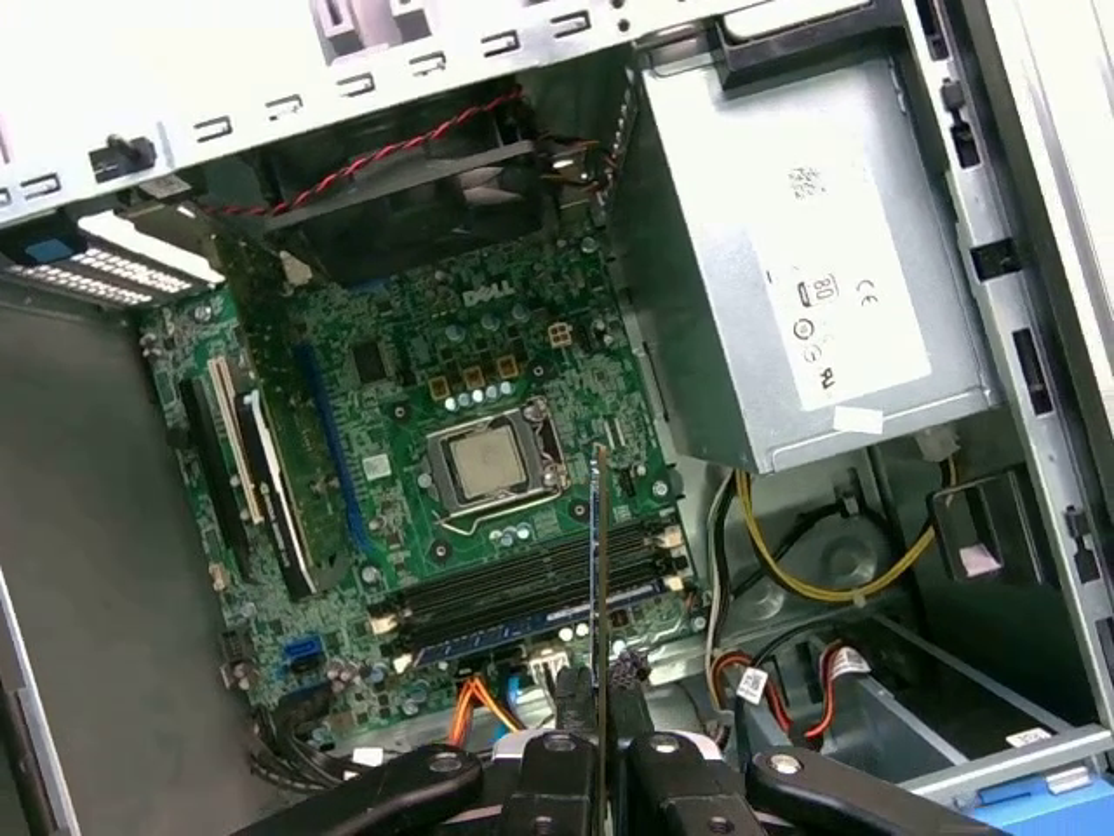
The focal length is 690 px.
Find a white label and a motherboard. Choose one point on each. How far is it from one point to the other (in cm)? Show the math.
White label: pixel (822, 239), depth ≈ 21.6 cm
Motherboard: pixel (385, 439), depth ≈ 35.8 cm
Gap in the image plane ≈ 18.4 cm
Depth gap = 35.8 − 21.6 = 14.2 cm
Straight-line distance = √(gap in the image plane² + depth gap²) = √(18.4² + 14.2²) = 23.2 cm
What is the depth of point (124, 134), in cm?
20.0
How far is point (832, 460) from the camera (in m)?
0.369
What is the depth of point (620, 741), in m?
0.126
